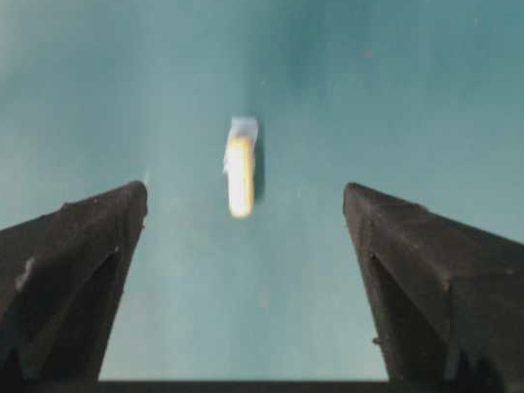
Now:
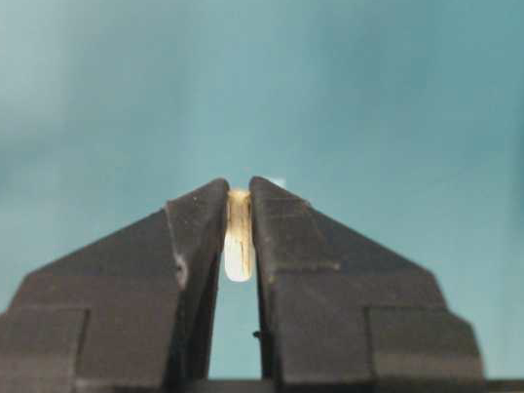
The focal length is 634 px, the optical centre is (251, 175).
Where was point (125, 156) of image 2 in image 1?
[90, 100]
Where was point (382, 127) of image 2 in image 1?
[376, 42]
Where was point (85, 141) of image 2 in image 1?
[45, 88]
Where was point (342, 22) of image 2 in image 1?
out of view
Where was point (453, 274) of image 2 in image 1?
[469, 203]
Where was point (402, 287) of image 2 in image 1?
on the gripper
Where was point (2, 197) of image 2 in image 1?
out of view
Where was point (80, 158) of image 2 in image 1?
[43, 106]
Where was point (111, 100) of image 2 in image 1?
[66, 40]
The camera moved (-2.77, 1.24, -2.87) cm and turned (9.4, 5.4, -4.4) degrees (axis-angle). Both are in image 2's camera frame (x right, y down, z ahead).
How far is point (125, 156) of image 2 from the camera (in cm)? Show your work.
Same point in image 1: (90, 100)
Lens distortion: small
With the camera's turn undone = (90, 100) rotated by (-9.4, -5.4, 4.4) degrees = (28, 189)
Parallax in x = 28 − 125 = -97 px
Pixels from centre = 28 − 251 = -223 px
Depth = (focal length × move right − pixels from centre × move ahead) / parallax = (634 × (-2.77) − (-223) × (-2.87)) / (-97) = (-1756.18 − 640.01) / (-97) = -2396.19 / (-97) = 24.7 cm
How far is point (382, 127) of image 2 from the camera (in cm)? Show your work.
Same point in image 1: (376, 42)
Lens distortion: small
With the camera's turn undone = (376, 42) rotated by (-9.4, -5.4, 4.4) degrees = (319, 156)
Parallax in x = 319 − 382 = -63 px
Pixels from centre = 319 − 251 = 68 px
Depth = (focal length × move right − pixels from centre × move ahead) / parallax = (634 × (-2.77) − 68 × (-2.87)) / (-63) = (-1756.18 − (-195.16)) / (-63) = -1561.02 / (-63) = 24.8 cm
